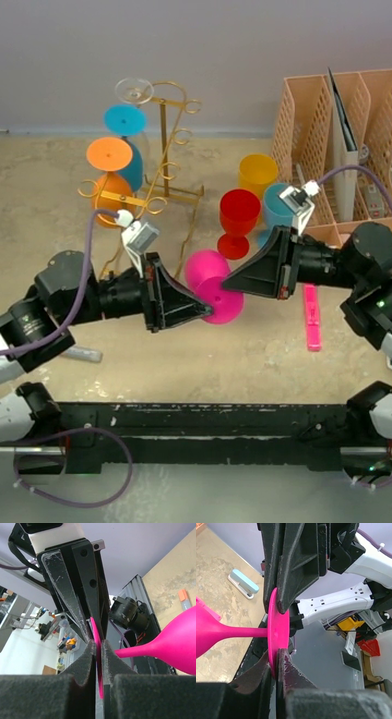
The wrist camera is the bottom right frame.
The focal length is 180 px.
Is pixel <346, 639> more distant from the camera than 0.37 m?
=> yep
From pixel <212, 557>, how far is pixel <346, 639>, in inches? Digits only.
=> 28.4
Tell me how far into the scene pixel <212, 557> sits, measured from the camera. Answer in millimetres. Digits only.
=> 567
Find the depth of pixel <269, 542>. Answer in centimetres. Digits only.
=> 14.2
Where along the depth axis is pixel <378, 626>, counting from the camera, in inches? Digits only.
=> 51.6
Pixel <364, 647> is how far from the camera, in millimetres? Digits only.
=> 2897
